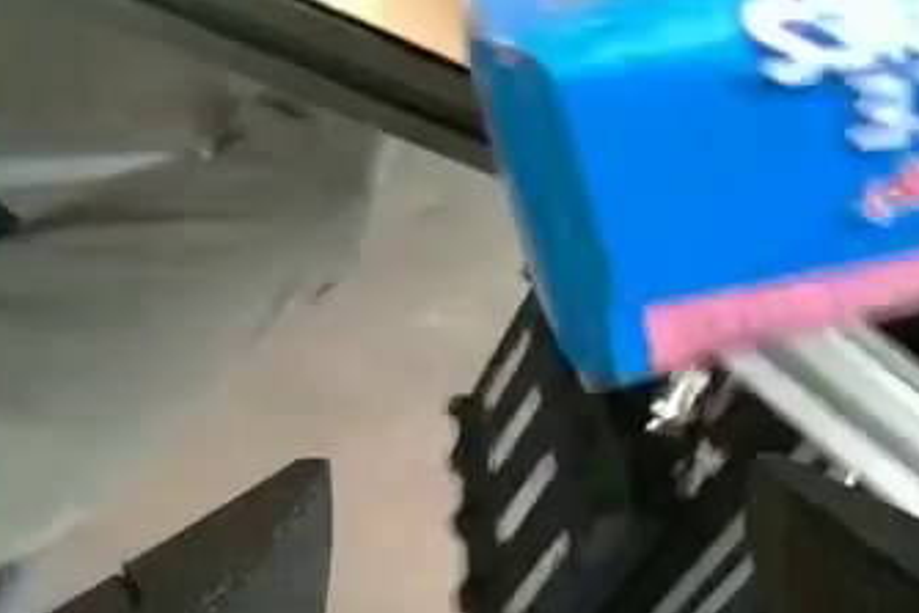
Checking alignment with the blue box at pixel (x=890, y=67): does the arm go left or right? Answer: Right.
